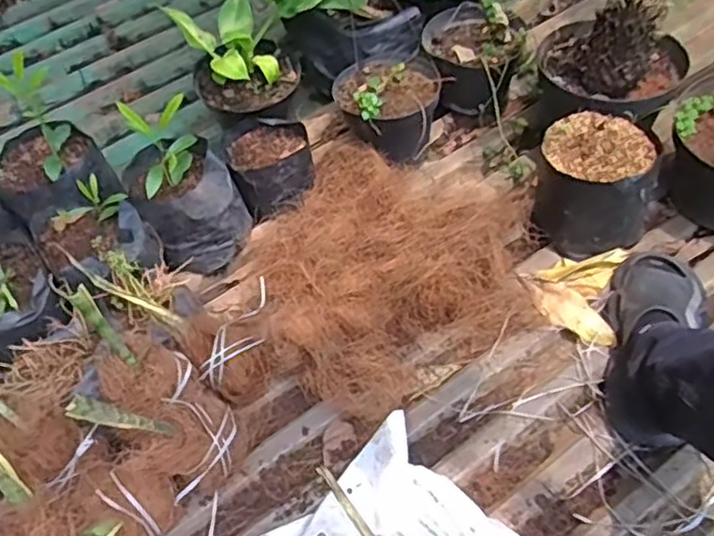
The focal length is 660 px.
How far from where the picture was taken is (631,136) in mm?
916

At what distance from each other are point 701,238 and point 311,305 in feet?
1.89

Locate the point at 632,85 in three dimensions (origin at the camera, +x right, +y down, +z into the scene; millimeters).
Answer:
(406, -265, 988)

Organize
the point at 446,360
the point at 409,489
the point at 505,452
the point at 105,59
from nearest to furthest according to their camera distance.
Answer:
the point at 409,489 → the point at 505,452 → the point at 446,360 → the point at 105,59

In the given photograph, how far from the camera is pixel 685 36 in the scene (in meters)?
1.39

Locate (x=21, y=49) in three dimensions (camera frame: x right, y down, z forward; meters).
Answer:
(-0.702, -0.450, 1.394)

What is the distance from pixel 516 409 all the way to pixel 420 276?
216 mm

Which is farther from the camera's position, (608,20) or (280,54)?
(280,54)

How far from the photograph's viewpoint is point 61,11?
1.49 metres

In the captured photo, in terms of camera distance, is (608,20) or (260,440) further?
(608,20)

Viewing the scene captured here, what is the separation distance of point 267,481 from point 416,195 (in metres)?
0.45

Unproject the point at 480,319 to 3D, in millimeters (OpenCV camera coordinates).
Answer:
(168, 73, 891)

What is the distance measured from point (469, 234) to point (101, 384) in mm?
526

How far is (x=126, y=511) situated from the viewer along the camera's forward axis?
72.0cm

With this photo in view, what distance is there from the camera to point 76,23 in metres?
1.45

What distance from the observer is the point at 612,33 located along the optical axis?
963 millimetres

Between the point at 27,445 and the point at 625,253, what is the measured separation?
81.4 centimetres

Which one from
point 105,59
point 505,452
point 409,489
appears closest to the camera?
point 409,489

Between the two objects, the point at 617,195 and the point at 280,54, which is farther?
the point at 280,54

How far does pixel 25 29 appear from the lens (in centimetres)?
145.1

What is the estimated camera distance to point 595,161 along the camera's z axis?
2.966ft

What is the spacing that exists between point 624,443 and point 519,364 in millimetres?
166

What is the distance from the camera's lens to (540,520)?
75.5 centimetres
